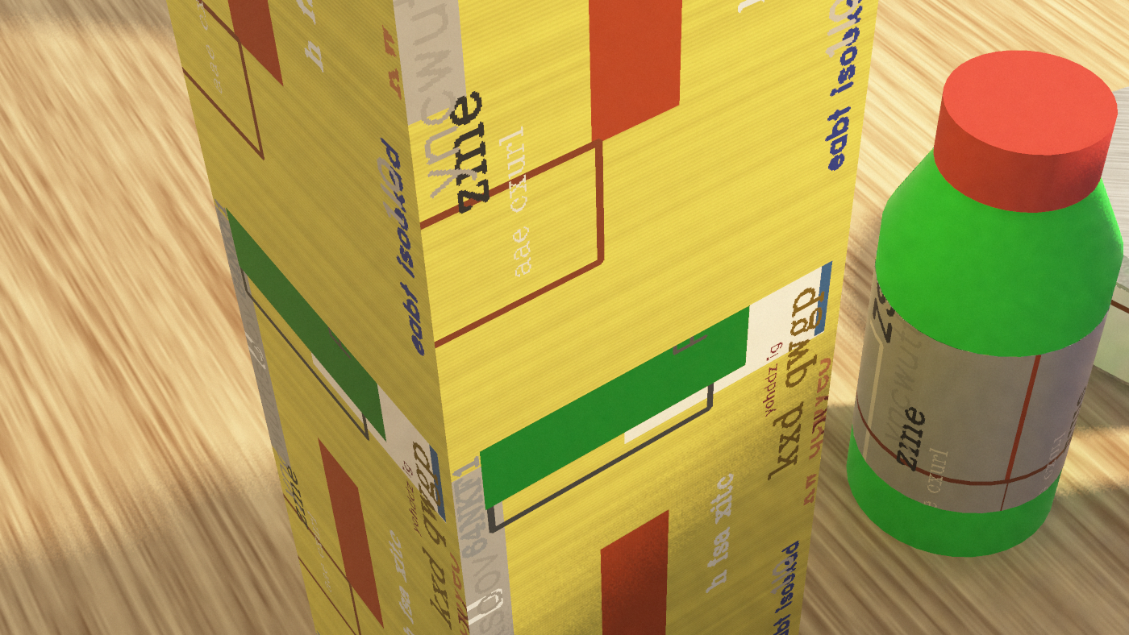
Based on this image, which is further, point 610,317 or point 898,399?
point 898,399

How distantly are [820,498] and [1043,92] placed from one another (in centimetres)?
10.8

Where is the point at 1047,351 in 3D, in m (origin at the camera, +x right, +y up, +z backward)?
(0.089, -0.006, -0.304)

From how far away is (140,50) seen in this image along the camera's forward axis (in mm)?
484

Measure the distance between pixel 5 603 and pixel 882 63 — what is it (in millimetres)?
276

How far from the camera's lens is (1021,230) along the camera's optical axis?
0.291 m

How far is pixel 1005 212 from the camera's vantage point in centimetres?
29.0

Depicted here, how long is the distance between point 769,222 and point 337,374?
0.064m

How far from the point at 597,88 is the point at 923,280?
0.136 meters

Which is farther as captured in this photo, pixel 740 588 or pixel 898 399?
pixel 898 399

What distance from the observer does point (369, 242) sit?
0.195m

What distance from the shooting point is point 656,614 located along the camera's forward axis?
0.864 ft

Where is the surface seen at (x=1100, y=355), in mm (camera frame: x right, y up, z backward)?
(122, -9, -375)

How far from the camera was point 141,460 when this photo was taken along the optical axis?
37.2 centimetres

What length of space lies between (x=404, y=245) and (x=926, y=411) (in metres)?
0.163

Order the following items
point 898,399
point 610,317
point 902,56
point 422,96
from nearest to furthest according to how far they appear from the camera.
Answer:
point 422,96 < point 610,317 < point 898,399 < point 902,56

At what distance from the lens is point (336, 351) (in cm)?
22.8

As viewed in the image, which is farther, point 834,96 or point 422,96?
point 834,96

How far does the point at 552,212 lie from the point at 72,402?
0.228 metres

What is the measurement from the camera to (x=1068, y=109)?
0.944 feet

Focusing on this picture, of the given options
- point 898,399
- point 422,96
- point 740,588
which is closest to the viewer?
point 422,96

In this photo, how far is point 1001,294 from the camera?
295 millimetres

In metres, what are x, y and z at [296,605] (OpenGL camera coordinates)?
(-0.056, -0.060, -0.343)
